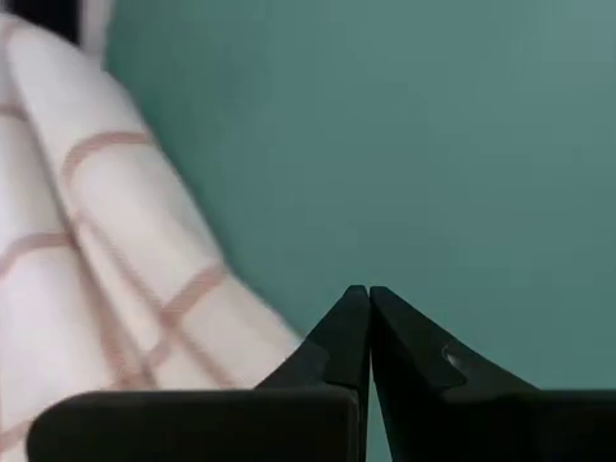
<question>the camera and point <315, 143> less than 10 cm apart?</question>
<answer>no</answer>
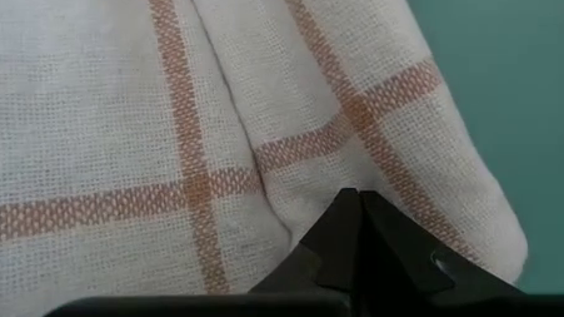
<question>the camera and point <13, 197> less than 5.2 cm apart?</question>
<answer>no</answer>
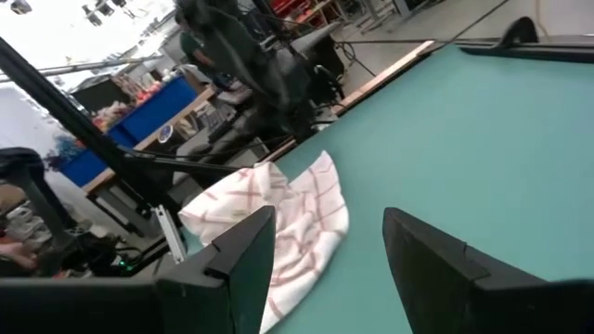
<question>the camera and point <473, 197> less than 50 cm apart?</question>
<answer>yes</answer>
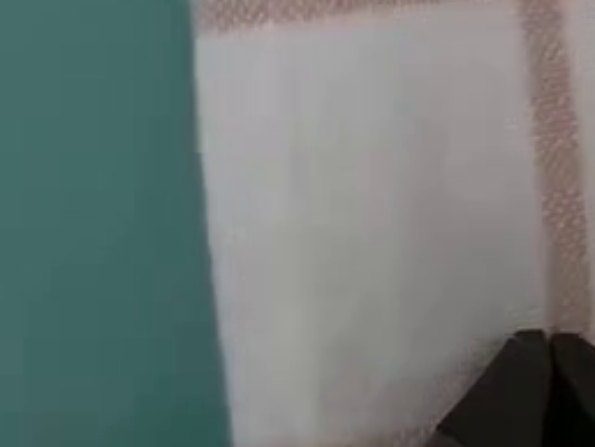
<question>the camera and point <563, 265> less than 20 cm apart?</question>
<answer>yes</answer>
